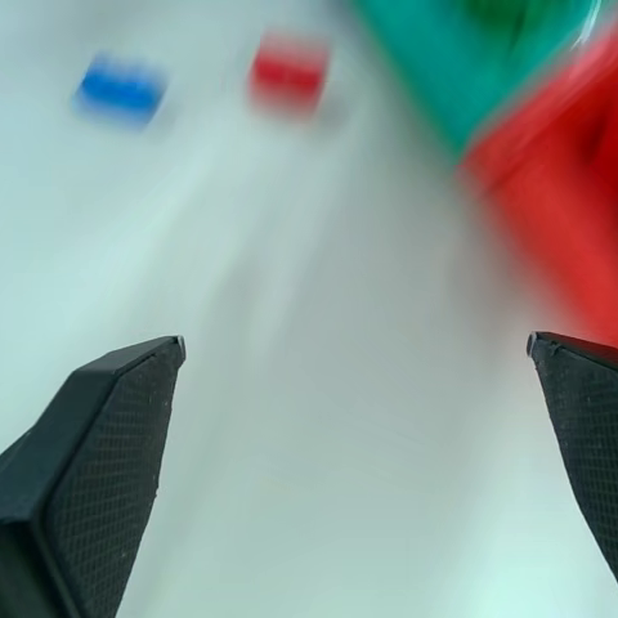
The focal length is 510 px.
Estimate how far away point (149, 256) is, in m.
0.197
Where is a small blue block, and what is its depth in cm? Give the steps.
Location: (126, 89)
Opposite edges: (84, 78), (161, 98)
Apparent span = √((161 - 84)² + (98 - 78)²) = 80 px
Actual span ≈ 3.3 cm
Distance = focal length × actual span / apparent span = 510 × 3.3 / 80 = 21.0 cm
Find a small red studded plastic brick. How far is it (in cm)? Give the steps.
Location: (289, 71)
Opposite edges: (253, 67), (324, 79)
Apparent span = √((324 - 253)² + (79 - 67)²) = 72 px
Actual span ≈ 3.3 cm
Distance = focal length × actual span / apparent span = 510 × 3.3 / 72 = 23.4 cm
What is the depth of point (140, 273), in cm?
19.2
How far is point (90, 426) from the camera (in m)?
0.064
